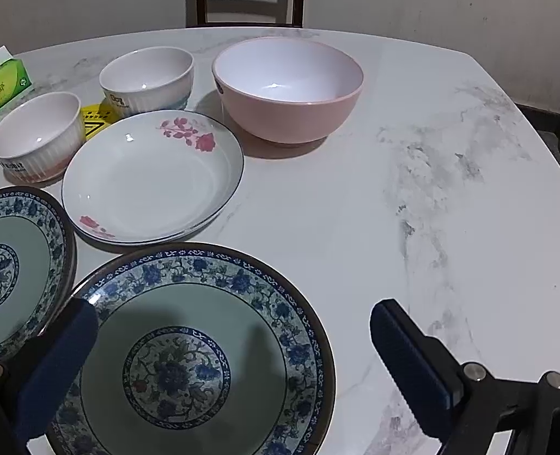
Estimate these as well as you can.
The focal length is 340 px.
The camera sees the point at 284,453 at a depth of 16.8 cm.
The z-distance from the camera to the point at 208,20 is 101.2 cm.
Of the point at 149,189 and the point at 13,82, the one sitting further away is the point at 13,82.
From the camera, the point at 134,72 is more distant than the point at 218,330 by 14.1 cm.
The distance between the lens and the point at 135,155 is 31.8 cm.
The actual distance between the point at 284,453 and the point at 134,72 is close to 42.7 cm.
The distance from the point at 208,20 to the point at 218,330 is 114.8 cm.
